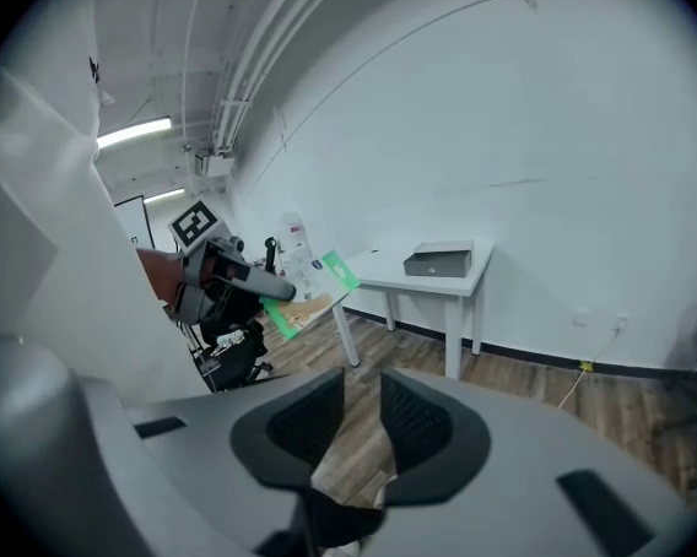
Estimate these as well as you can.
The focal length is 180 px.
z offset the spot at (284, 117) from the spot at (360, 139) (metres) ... 0.47
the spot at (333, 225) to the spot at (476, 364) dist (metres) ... 1.60
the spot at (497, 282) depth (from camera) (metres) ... 0.85
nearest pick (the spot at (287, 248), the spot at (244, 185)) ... spot at (287, 248)
